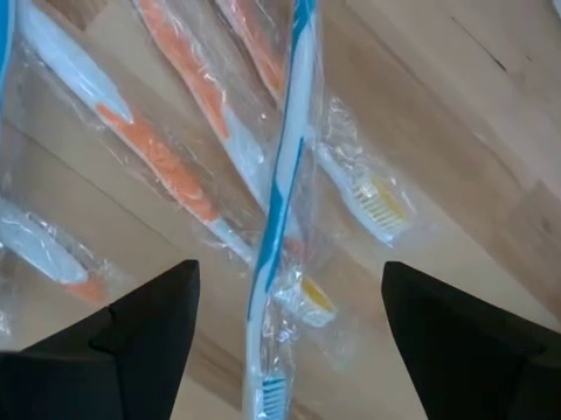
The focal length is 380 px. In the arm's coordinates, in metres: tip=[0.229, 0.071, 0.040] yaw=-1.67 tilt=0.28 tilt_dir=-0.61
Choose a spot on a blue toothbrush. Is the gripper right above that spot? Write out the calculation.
Blue toothbrush: pixel (278, 210)
Where the gripper would land: (272, 250)
Gap right in the picture ~ 0.002 m
Gap up in the picture ~ 0.015 m
Picture right, in the arm's axes = (cos(yaw), sin(yaw)) = (cos(-1.67), sin(-1.67)) = (-0.099, -0.995)
Picture up, in the arm's axes = (-sin(yaw), cos(yaw)) = (0.995, -0.099)
Move = gap right * picture right + gap up * picture up = 0.002 * (-0.099, -0.995) + 0.015 * (0.995, -0.099) = (0.015, -0.003) m
Target = tip + move = (0.229, 0.071) + (0.015, -0.003) = (0.244, 0.068) m
Length of the move = sqrt(0.015**2 + (-0.003)**2) = 0.015 m
Lined up (within 0.02 m)? 0.015 < 0.02, so yes
